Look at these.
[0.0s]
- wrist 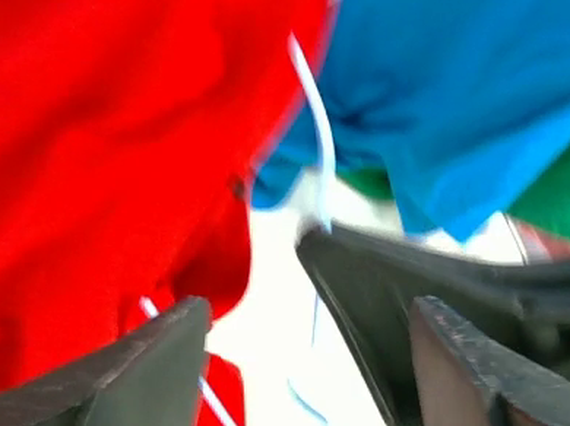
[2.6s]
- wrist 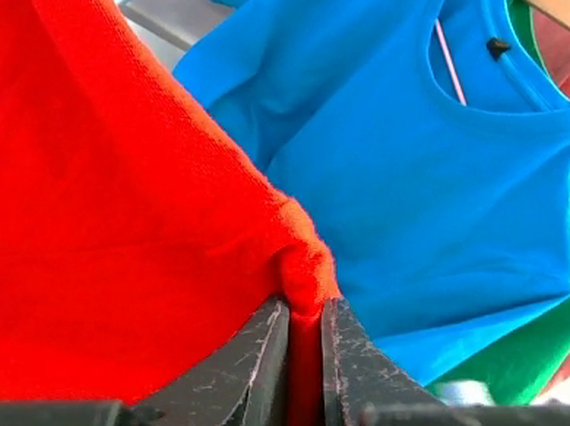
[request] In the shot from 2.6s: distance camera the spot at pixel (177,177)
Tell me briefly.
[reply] Its depth is about 5.8 inches.
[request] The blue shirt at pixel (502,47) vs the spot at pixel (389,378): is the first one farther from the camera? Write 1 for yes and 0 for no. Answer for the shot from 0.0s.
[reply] 1
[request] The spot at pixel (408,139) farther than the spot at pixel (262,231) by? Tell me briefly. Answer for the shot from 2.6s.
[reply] By about 13.2 inches.
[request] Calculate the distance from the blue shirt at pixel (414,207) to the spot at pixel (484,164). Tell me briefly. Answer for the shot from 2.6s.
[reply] They're about 2.6 inches apart.
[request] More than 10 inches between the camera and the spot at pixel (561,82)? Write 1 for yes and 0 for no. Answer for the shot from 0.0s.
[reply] 1
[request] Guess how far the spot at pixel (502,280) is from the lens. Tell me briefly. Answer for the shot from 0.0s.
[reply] 7.9 inches, roughly.
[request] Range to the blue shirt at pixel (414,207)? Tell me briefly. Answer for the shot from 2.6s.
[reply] Around 18.3 inches.
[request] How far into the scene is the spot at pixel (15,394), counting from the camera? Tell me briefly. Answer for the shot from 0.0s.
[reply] 3.3 inches.
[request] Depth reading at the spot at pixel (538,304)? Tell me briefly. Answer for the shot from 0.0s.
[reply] It's about 7.4 inches away.
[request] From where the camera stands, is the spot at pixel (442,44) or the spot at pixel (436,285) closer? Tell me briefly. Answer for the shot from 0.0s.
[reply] Going with the spot at pixel (436,285).
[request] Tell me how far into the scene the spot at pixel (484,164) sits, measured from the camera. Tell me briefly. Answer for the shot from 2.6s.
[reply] About 16.9 inches from the camera.
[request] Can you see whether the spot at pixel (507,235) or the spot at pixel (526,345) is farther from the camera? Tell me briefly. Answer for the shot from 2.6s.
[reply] The spot at pixel (526,345) is further away.
